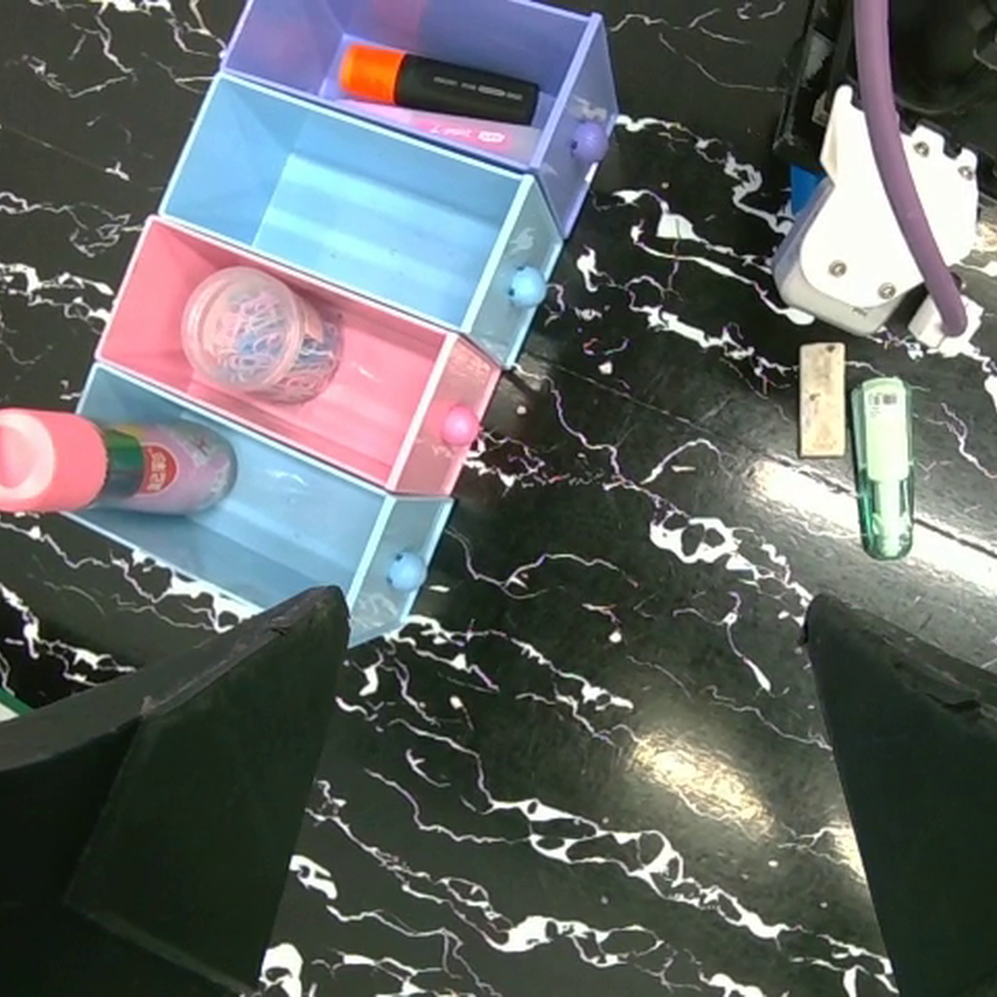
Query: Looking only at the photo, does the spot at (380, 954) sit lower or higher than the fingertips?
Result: lower
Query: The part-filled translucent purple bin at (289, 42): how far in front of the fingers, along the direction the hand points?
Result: around 362 mm
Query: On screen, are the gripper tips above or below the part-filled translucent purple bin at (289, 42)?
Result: below
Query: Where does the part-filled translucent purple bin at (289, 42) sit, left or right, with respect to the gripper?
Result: left
